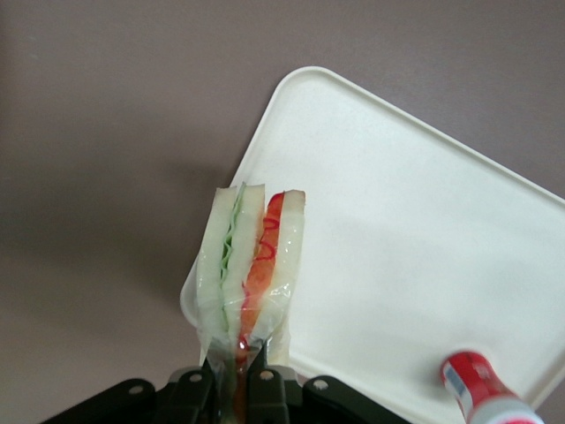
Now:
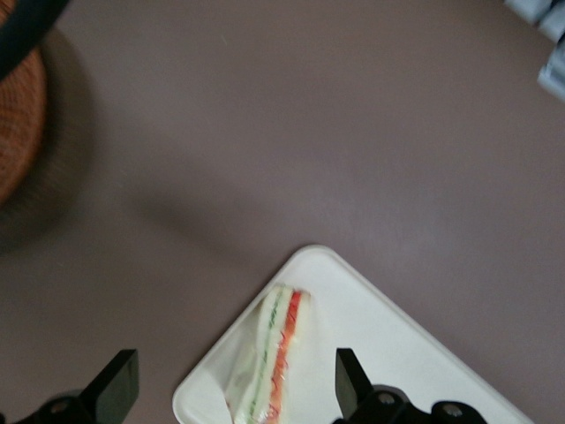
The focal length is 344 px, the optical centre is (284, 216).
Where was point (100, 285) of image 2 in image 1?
[63, 188]
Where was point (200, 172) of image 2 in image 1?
[130, 8]
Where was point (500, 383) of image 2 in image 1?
out of view
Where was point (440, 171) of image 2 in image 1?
out of view
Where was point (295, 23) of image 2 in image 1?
out of view
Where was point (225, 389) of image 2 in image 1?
hidden
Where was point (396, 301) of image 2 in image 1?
[427, 120]
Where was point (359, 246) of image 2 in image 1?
[362, 55]
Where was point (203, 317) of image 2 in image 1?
[190, 197]
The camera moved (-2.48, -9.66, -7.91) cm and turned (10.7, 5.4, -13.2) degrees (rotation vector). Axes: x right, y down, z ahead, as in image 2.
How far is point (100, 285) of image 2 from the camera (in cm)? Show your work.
Same point in image 1: (63, 188)
Lens distortion: small
Corrected for the turn = (63, 188) rotated by (-10.7, -5.4, 13.2) degrees = (23, 196)
Shift in y = 196 - 285 = -89 px
Pixels from centre = 196 - 216 = -20 px
Depth = (focal length * move down - pixels from centre * move ahead) / shift = (344 * (-9.66) - (-20) * (-7.91)) / (-89) = (-3323.04 - 158.2) / (-89) = -3481.24 / (-89) = 39.1 cm
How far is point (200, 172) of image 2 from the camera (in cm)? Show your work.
Same point in image 1: (130, 8)
Lens distortion: small
Corrected for the turn = (130, 8) rotated by (-10.7, -5.4, 13.2) degrees = (149, 51)
Shift in y = 51 - 172 = -121 px
Pixels from centre = 51 - 216 = -165 px
Depth = (focal length * move down - pixels from centre * move ahead) / shift = (344 * (-9.66) - (-165) * (-7.91)) / (-121) = (-3323.04 - 1305.15) / (-121) = -4628.19 / (-121) = 38.2 cm
